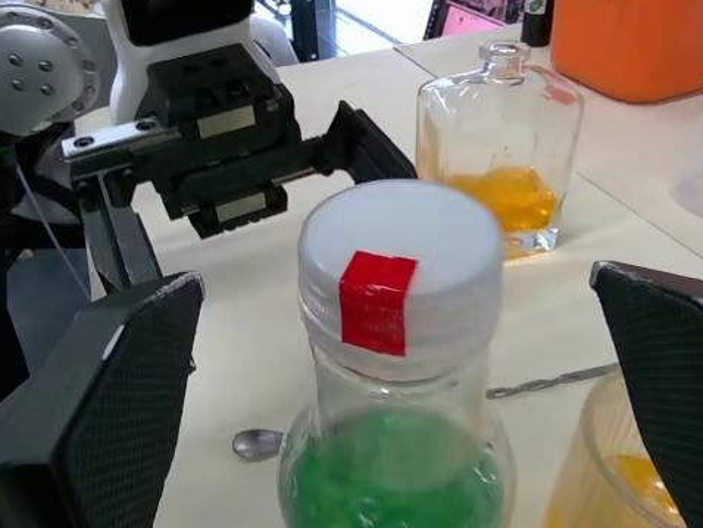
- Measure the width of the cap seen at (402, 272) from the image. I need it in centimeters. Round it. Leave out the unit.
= 3
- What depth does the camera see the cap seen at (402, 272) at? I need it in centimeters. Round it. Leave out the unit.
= 9
